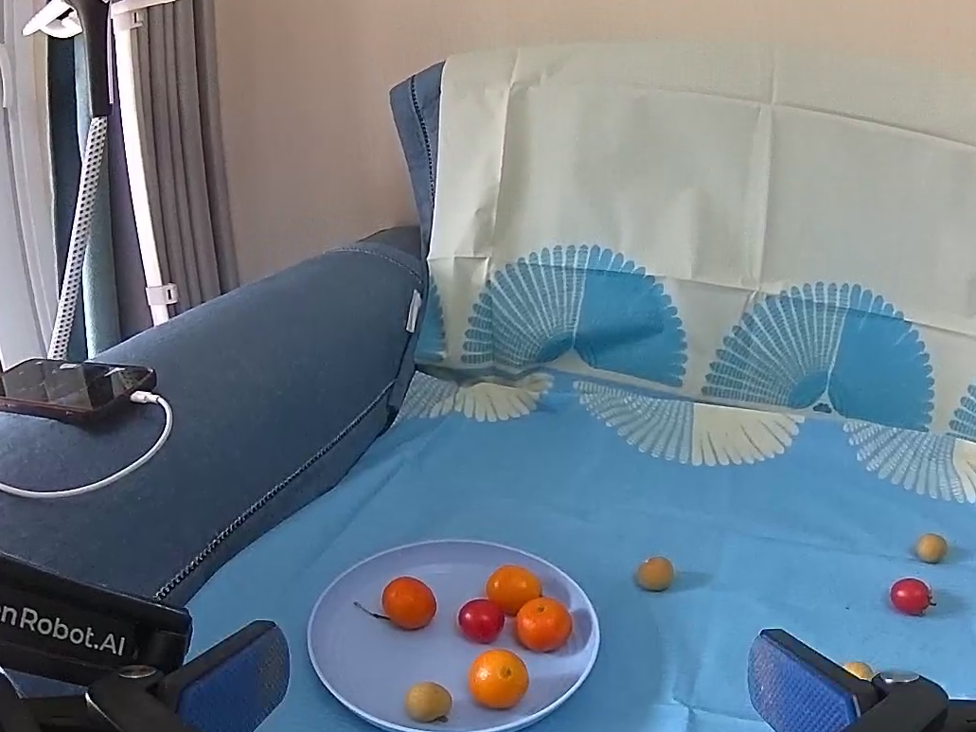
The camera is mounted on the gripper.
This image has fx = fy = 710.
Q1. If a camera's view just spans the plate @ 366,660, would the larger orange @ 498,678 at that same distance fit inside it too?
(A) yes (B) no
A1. (A) yes

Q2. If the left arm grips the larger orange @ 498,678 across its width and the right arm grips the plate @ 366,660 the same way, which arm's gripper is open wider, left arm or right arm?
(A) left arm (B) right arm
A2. (B) right arm

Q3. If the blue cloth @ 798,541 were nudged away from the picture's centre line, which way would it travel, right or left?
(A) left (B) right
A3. (B) right

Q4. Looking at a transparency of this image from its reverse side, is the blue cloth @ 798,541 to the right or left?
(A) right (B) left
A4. (B) left

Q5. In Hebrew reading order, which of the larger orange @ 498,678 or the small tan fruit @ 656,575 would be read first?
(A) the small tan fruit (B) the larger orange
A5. (A) the small tan fruit

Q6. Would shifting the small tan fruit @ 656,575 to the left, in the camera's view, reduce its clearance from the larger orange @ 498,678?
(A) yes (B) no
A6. (A) yes

